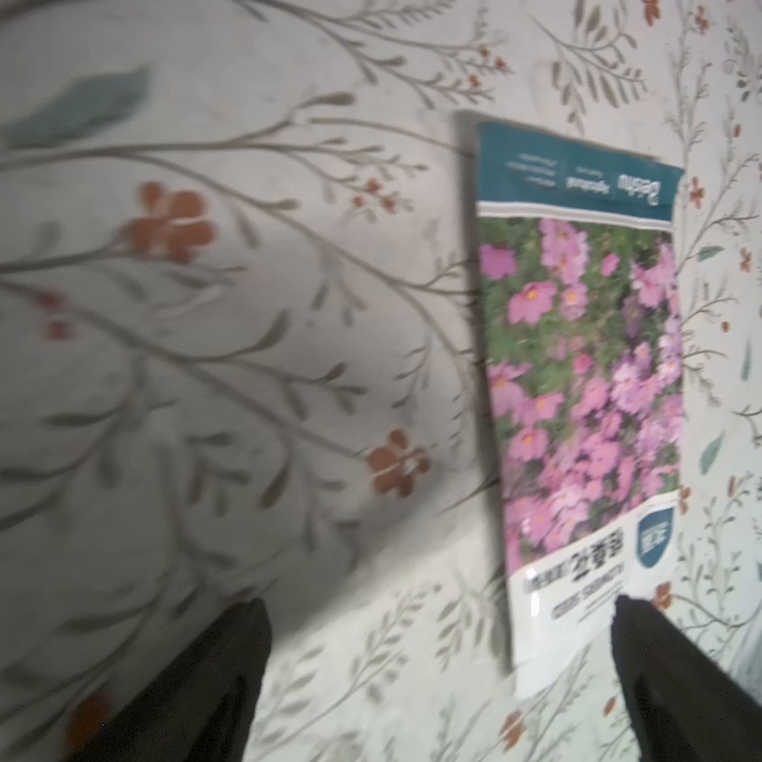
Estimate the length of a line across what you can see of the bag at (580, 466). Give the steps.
Real size ~ 16.9 cm
Edge pixels: (579, 143), (582, 647)
Size in the image = sqrt((582 - 579)**2 + (647 - 143)**2) = 504 px
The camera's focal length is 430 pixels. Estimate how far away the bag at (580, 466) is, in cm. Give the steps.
Distance = focal length * real size / size in the image = 430 * 16.9 / 504 = 14.4 cm
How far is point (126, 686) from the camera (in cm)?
8.6
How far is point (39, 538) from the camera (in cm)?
7.8
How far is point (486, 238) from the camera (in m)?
0.126
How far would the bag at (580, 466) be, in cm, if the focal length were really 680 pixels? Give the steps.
Distance = focal length * real size / size in the image = 680 * 16.9 / 504 = 22.8 cm
